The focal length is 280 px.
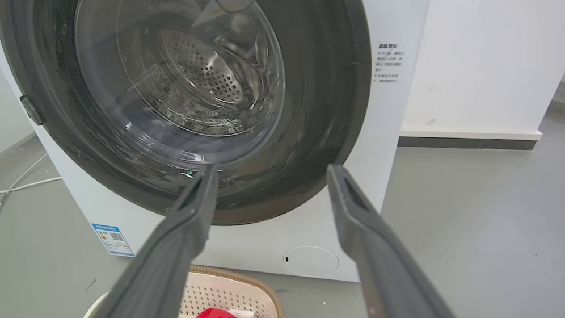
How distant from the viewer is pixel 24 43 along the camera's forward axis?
0.37m

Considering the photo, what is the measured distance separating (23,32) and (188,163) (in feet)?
0.96

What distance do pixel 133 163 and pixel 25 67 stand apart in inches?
8.18

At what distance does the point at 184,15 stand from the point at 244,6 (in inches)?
3.83

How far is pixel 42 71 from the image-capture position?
39.3 cm

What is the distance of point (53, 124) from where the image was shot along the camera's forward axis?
43.6 centimetres

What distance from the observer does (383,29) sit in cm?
33.5

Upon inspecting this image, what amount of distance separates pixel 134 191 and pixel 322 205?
1.120 feet

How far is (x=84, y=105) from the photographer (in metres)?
0.43

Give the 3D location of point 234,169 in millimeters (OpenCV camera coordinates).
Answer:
(-81, 17, 467)

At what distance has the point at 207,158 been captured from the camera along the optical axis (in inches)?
18.96

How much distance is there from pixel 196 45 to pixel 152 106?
144mm

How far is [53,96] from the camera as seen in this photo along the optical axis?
41.4 cm

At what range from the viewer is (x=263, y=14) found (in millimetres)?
336

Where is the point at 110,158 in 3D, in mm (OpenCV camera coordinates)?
(-299, -1, 472)

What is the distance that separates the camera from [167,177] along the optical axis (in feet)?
1.59

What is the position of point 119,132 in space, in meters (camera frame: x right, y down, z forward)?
(-0.279, -0.047, 0.467)
